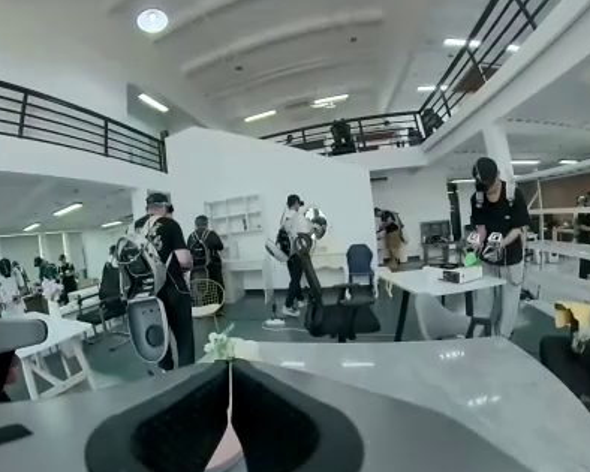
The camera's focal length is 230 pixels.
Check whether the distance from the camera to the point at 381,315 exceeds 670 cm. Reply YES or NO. NO.
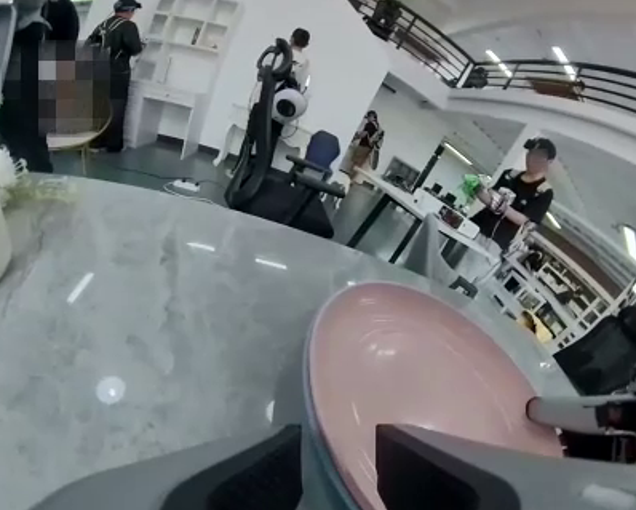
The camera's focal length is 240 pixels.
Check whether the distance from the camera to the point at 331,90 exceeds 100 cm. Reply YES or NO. YES.
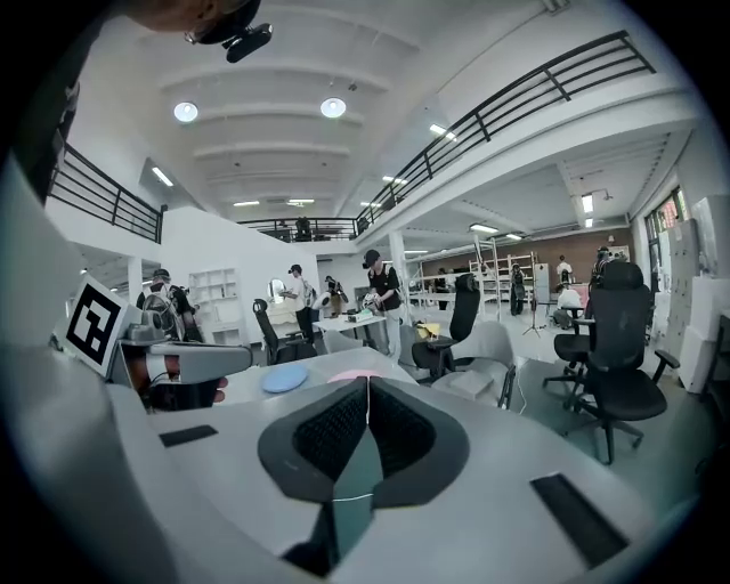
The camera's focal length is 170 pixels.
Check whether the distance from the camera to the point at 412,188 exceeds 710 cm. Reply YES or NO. NO.
